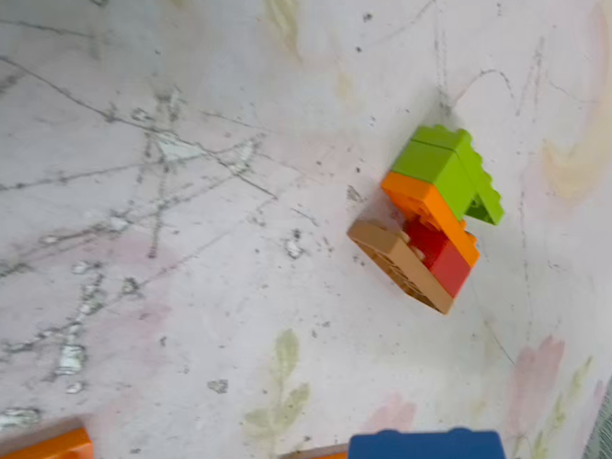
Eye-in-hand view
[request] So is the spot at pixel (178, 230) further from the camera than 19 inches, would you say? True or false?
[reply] false
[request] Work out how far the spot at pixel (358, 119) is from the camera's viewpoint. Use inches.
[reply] The camera is 9 inches from the spot at pixel (358, 119).
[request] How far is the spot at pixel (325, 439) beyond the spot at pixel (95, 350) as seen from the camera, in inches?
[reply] Estimated 3 inches.
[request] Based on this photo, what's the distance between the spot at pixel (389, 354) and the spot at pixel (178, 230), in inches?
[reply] Straight line: 6 inches.
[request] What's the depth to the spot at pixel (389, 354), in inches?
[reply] The spot at pixel (389, 354) sits about 11 inches away.
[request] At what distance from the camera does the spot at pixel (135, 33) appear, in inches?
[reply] The spot at pixel (135, 33) sits about 7 inches away.
